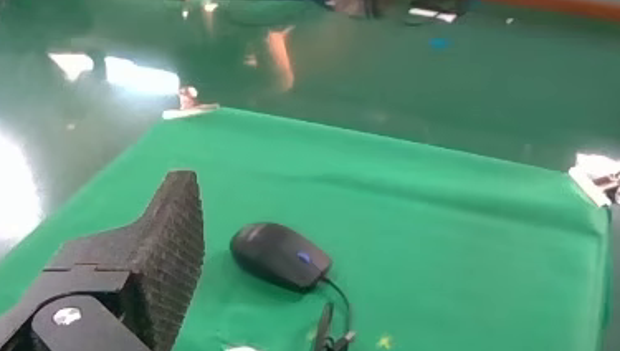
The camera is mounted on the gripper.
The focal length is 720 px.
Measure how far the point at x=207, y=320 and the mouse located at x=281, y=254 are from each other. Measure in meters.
0.092
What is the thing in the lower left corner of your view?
It's part of my gripper, with a dark, ridged finger.
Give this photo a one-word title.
Mouse
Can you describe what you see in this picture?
A black wired computer mouse lies on a green cloth clipped down over a shiny green surface, with part of my dark gripper showing at the lower left.
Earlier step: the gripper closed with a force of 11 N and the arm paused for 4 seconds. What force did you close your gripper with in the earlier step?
I closed it with a force of 11 N.
